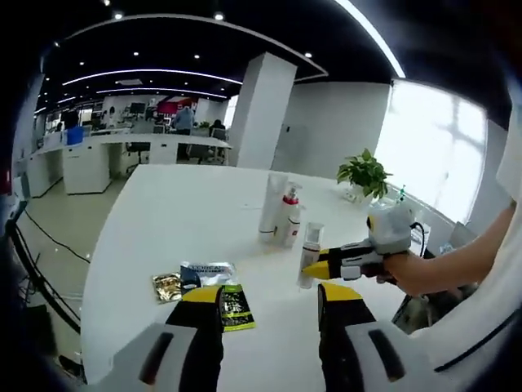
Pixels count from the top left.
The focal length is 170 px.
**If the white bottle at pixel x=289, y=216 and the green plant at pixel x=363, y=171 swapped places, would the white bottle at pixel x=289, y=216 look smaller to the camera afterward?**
Yes.

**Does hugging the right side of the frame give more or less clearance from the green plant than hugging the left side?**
Less.

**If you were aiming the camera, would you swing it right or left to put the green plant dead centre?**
Right.

